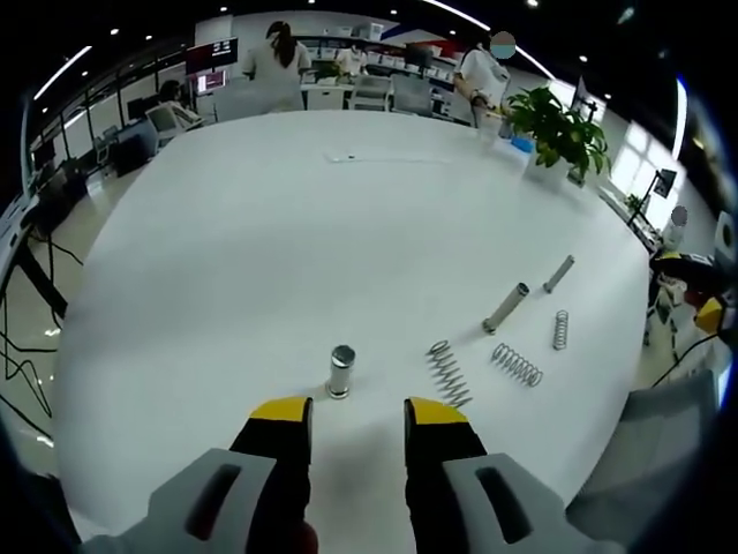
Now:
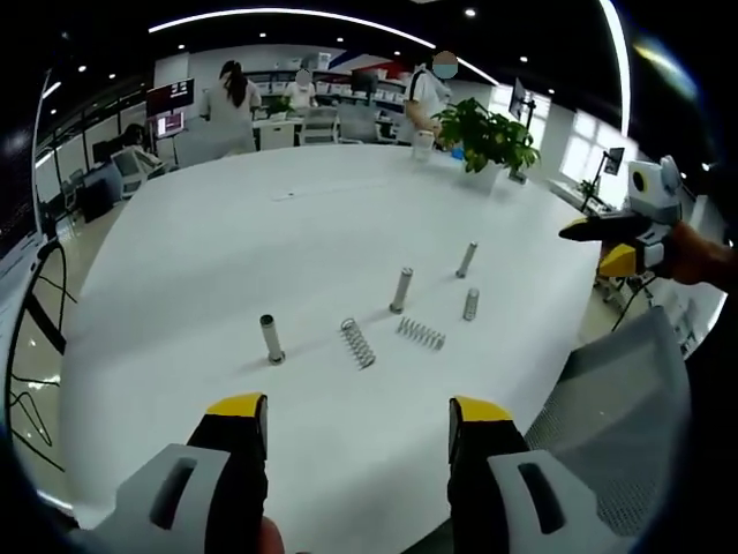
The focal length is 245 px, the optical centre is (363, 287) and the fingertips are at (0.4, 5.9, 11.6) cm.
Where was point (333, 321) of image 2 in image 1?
[417, 340]
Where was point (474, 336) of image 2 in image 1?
[569, 372]
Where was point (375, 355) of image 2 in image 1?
[468, 392]
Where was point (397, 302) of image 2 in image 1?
[493, 322]
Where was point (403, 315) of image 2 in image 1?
[496, 338]
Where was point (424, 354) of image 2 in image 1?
[520, 392]
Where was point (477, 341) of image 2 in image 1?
[572, 378]
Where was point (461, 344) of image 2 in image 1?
[557, 381]
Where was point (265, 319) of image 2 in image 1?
[342, 350]
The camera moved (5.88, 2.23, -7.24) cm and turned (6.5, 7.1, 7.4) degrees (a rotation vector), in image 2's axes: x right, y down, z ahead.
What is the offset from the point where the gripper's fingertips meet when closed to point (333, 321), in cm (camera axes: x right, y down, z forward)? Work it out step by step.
Match in image 1: (417, 340)
Lens distortion: small
Without the rotation = (417, 340) rotated by (-6.5, -7.1, -7.4) degrees = (395, 363)
Parallax in x = 395 - 333 = 62 px
Pixels from centre = 395 - 363 = 32 px
Depth = (focal length * move right - pixels from centre * move ahead) / parallax = (245 * 5.88 - 32 * (-7.24)) / 62 = (1440.6 - (-231.68)) / 62 = 1672.28 / 62 = 27.0 cm
Right of the camera = (x - centre x) * depth / focal length = (333 - 363) * 27.0 / 245 = -3.3 cm
Down from the camera = (y - centre y) * depth / focal length = (321 - 287) * 27.0 / 245 = 3.7 cm
Offset = (right, down, depth) - fingertips = (-3.3, 3.7, 27.0) - (0.4, 5.9, 11.6) = (-3.7, -2.2, 15.4) cm
Between the fingers? no
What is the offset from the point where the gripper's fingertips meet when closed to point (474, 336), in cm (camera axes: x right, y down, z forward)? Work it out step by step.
Match in image 1: (569, 372)
Lens distortion: too large to triangulate
Estimated depth: about 26.7 cm
Right of the camera: about 13.3 cm
Down from the camera: about 5.8 cm
Offset = (right, down, depth) - fingertips = (13.3, 5.8, 26.7) - (0.4, 5.9, 11.6) = (12.9, -0.1, 15.1) cm
Between the fingers? no
